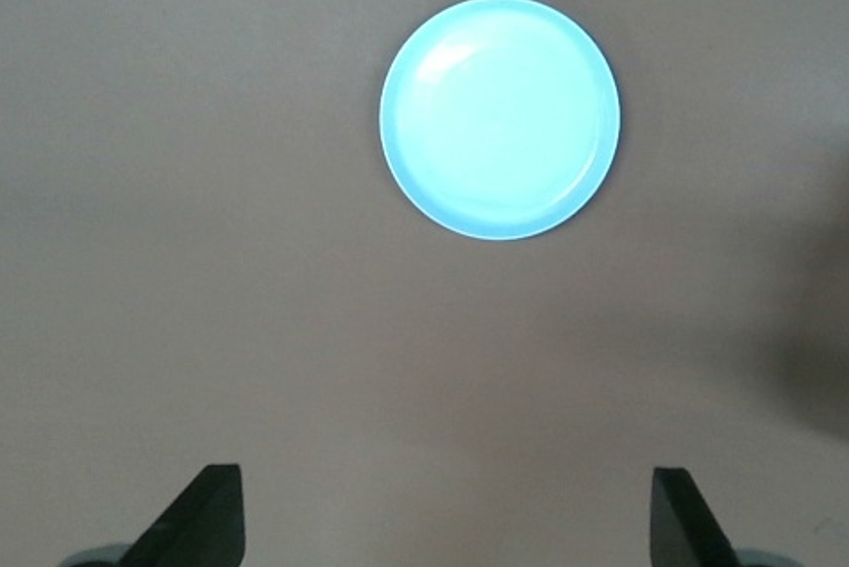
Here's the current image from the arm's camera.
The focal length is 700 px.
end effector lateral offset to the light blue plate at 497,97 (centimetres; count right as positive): 1.6
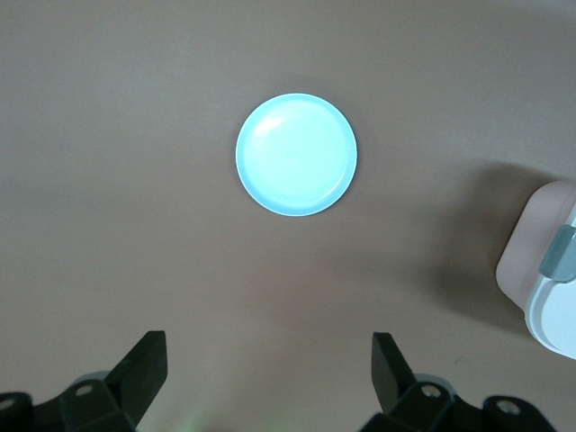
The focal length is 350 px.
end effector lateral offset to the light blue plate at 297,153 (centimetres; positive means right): 2.0
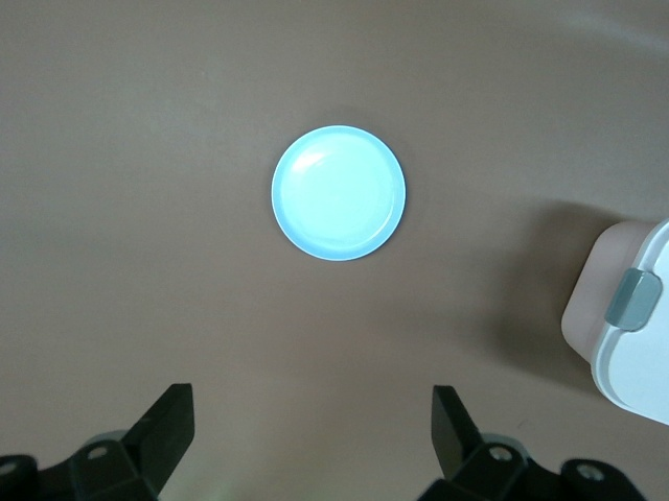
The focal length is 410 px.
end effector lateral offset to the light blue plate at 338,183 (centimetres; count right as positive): 1.0
